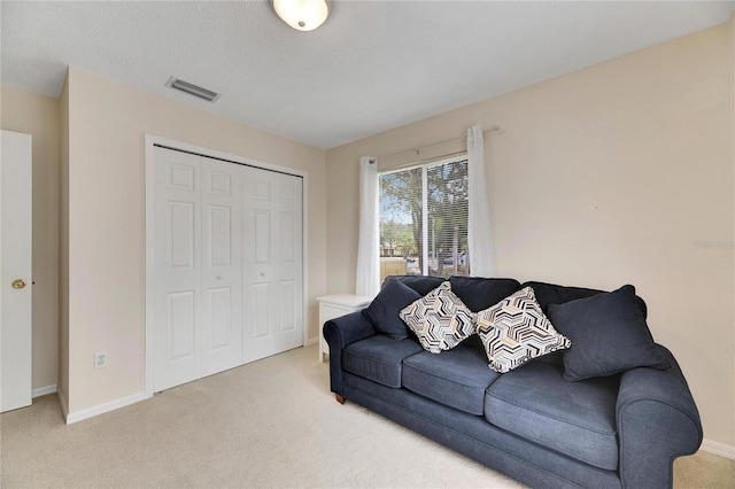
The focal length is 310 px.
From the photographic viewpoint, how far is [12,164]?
89.0 inches

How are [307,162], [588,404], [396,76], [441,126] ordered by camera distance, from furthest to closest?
[307,162]
[441,126]
[396,76]
[588,404]

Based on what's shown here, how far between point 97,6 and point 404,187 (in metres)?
2.54

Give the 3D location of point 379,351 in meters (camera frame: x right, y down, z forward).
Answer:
(0.08, 0.74, 2.13)

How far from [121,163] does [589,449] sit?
11.1 feet

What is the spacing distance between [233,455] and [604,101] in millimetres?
3270

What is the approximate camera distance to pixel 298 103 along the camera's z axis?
9.00ft

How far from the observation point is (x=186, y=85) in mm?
2430

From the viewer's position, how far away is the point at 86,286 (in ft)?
7.26

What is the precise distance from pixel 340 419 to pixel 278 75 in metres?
2.51

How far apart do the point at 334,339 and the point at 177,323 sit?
1.45 meters

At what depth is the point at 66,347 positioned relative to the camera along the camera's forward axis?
7.37 ft

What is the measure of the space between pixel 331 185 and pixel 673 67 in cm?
312

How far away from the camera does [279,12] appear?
5.25ft

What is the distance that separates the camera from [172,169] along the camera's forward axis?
8.75ft

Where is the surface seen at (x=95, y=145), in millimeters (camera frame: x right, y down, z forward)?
(-1984, -726, 2268)

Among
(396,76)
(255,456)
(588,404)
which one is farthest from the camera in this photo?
(396,76)

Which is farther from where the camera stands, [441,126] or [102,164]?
[441,126]

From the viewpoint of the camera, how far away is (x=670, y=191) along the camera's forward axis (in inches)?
75.7

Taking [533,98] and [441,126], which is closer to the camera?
[533,98]

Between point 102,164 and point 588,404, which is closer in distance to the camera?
point 588,404

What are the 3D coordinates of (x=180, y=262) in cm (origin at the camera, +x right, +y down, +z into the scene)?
(-163, 16, 270)

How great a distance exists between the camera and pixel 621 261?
2.07m
